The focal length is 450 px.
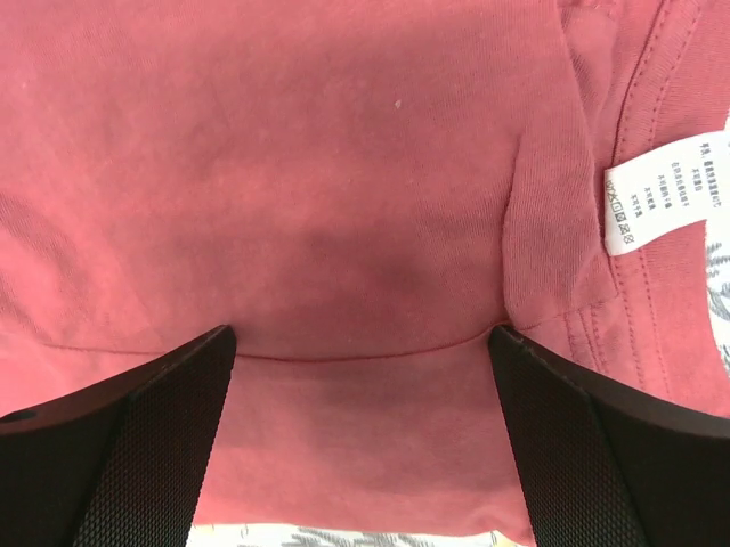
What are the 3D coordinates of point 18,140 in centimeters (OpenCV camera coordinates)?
(-10.5, -4.2, 13.5)

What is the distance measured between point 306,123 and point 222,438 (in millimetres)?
121

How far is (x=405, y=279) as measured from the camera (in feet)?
0.457

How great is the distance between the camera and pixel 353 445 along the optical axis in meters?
0.165

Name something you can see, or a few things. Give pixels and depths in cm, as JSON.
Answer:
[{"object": "white care label", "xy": [667, 188], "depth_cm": 12.5}]

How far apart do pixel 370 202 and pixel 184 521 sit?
97 mm

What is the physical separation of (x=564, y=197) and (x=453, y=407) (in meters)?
0.078

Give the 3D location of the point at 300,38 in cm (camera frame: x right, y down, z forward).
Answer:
(-1.7, -6.3, 11.7)

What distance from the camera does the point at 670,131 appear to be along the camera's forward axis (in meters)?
0.121

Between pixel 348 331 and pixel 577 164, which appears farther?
pixel 348 331

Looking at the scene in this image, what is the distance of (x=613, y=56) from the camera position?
11.5 centimetres

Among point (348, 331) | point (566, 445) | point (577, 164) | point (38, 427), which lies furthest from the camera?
point (348, 331)

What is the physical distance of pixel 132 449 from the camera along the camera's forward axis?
85 millimetres

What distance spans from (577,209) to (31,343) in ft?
0.613

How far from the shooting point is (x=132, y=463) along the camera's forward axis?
3.35 inches

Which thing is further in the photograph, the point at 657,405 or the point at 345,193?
the point at 345,193

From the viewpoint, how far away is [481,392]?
0.152 metres

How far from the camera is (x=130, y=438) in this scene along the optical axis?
0.084m
